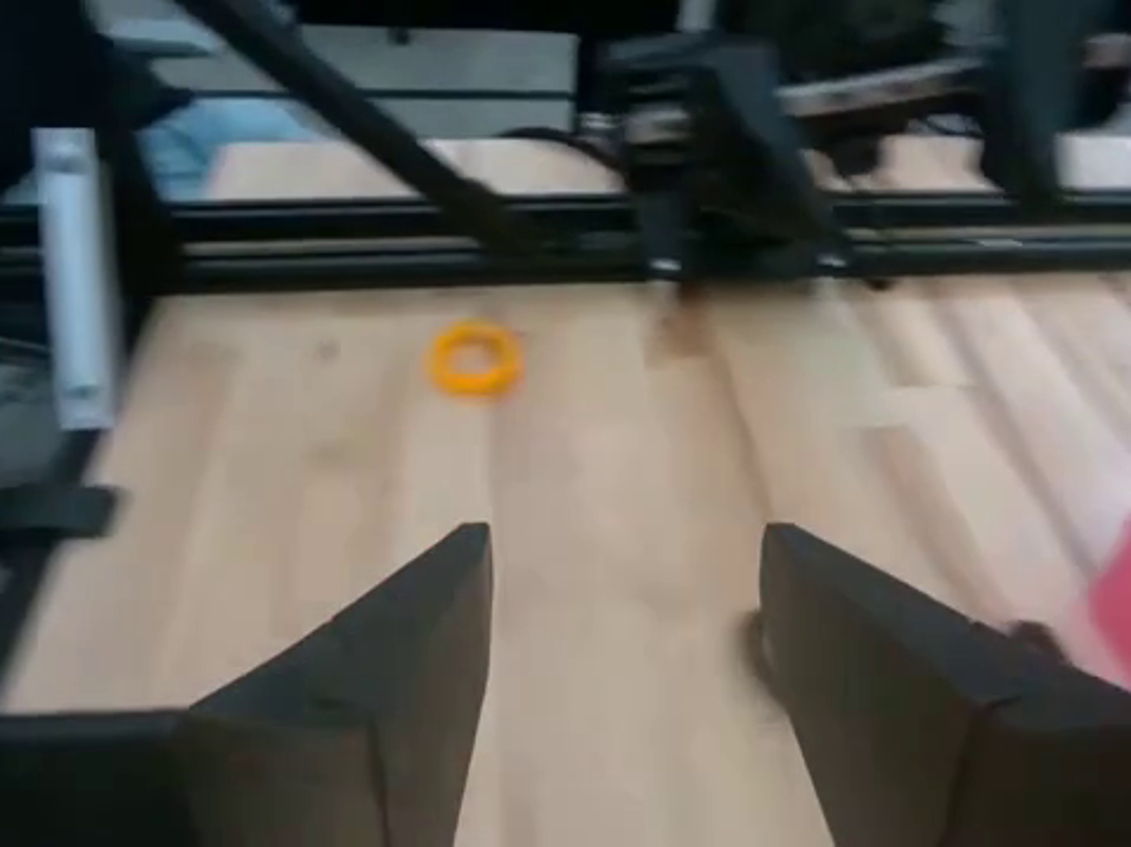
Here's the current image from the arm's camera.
Width-wise, the orange keychain at (481,334) comes in at 5.0 cm.
The range from the camera to the orange keychain at (481,334) is 44.8 cm.
